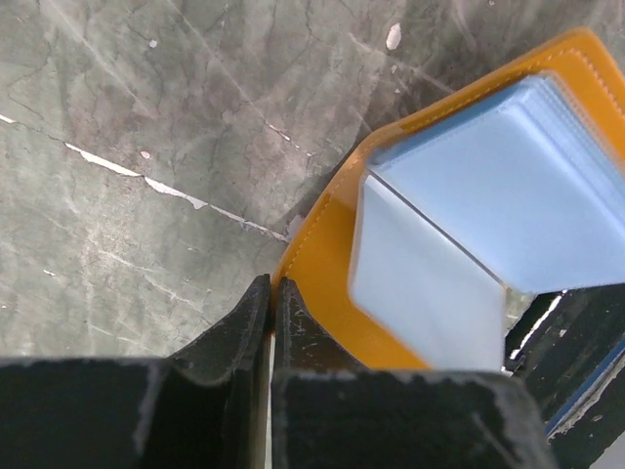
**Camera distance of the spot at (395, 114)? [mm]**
161 mm

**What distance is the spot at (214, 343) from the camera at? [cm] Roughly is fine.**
9 cm

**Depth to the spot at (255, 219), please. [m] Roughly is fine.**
0.16 m

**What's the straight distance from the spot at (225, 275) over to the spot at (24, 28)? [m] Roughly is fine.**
0.11 m

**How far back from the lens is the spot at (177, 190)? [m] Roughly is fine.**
0.15 m

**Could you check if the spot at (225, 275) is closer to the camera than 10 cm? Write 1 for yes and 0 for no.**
0

